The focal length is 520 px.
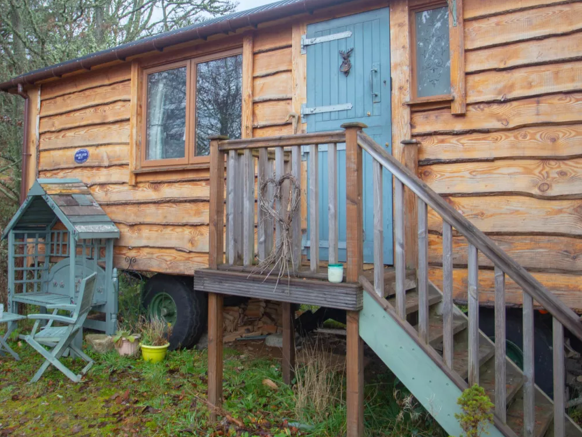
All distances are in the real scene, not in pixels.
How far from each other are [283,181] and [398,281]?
3.37 ft

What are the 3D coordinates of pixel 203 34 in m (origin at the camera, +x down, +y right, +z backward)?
(-1.98, -0.95, -5.36)

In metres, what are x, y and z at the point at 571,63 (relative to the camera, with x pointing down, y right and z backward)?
(-1.14, 2.03, -3.83)

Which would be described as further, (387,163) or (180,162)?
(180,162)

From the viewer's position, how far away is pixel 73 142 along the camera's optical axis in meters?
6.85

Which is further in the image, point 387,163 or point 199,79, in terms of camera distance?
point 199,79

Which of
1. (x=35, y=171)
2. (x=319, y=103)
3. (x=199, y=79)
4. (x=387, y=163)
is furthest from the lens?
(x=35, y=171)

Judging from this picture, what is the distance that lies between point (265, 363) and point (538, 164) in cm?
330

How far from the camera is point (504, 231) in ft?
13.3

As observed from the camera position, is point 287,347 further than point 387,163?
Yes

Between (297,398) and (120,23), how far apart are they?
1160 centimetres

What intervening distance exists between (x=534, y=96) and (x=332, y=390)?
9.05 feet

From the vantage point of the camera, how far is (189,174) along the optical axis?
569 cm

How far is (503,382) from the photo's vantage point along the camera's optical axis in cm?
293

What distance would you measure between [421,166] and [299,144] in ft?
4.26

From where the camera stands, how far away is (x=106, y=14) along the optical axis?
40.2 ft

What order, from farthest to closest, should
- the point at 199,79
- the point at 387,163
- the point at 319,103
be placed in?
the point at 199,79 → the point at 319,103 → the point at 387,163

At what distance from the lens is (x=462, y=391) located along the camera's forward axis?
9.93 ft

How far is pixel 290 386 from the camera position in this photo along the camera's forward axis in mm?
4633

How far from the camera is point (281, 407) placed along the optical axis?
14.0 ft

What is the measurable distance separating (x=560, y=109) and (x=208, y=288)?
293cm

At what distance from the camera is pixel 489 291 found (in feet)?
13.5

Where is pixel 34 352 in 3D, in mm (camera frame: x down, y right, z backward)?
(1508, -2895, -5744)
